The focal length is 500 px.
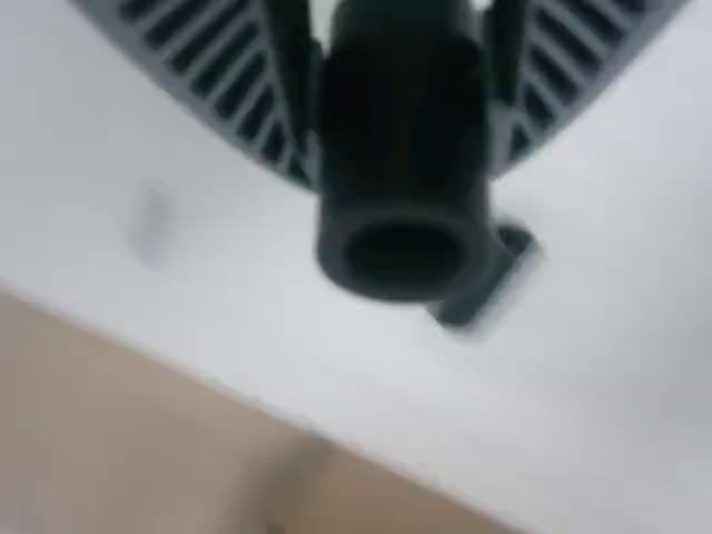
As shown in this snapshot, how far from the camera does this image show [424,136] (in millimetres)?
82

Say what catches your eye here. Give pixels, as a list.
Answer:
- black sleeve (402, 177)

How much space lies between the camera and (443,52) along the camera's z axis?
8.5 centimetres

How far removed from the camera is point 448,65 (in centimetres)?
8.5
